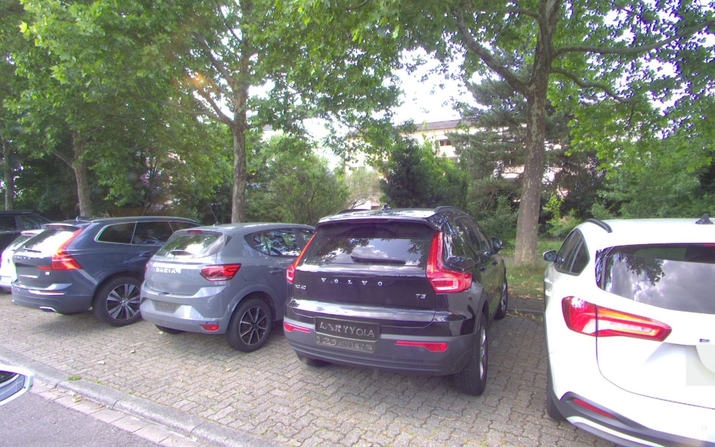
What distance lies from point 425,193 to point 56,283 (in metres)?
12.6

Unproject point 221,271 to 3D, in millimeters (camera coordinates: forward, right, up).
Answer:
(4081, -1516, -514)

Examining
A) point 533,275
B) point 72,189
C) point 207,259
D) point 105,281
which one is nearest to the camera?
point 207,259

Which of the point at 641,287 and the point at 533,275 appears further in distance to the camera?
the point at 533,275

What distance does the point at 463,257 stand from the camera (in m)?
3.12

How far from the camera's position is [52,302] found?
5036 mm

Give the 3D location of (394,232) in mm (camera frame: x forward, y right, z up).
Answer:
(3086, 313, -68)

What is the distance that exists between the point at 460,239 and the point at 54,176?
1329 inches

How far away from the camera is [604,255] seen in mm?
2354

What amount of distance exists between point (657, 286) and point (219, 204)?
3345 centimetres

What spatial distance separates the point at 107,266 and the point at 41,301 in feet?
2.85

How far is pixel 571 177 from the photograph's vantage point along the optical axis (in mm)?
28053

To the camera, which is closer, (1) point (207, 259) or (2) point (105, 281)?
(1) point (207, 259)

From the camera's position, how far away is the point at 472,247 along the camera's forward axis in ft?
11.9

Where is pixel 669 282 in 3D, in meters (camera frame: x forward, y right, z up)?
(1.95, 1.67, -0.30)

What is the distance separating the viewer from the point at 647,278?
6.52ft

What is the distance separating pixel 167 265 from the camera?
432cm

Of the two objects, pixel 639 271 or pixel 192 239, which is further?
pixel 192 239

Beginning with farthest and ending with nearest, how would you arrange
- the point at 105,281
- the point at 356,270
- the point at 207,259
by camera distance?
1. the point at 105,281
2. the point at 207,259
3. the point at 356,270

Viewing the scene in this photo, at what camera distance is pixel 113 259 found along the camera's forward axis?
554 centimetres

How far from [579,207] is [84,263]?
28.0 metres

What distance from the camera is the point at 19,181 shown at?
26007 mm

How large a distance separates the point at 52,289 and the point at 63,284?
14 cm
